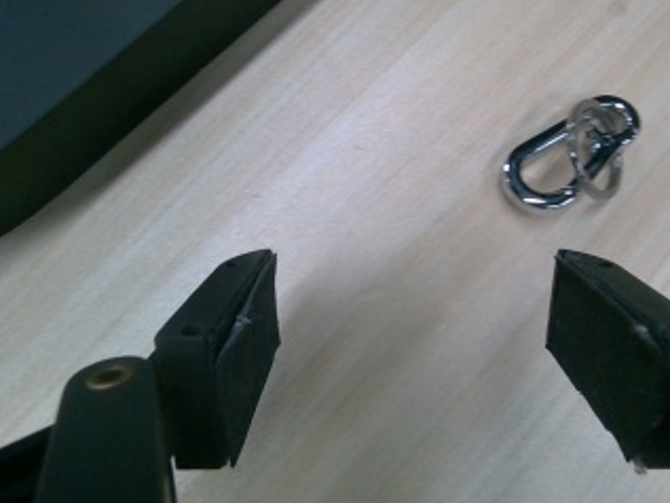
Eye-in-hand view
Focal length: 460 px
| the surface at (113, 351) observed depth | 0.129 m. |
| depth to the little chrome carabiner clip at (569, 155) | 0.139 m. |
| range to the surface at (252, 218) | 0.134 m. |
